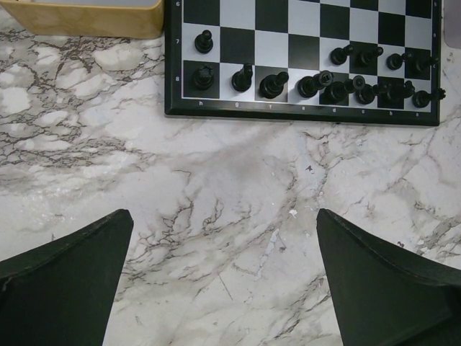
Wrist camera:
- gripper advance to level with the black pawn at (204, 43): 0.17 meters
- remaining fingertip advance to the black-and-white checked board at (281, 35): 0.20 meters
- the black pawn at (204, 43) sideways distance from gripper: left: 0.02 meters
- the black chessmen at (272, 83) fingertip range: 0.17 meters
- gripper lateral delta to the black-and-white checked board: right: 0.05 meters
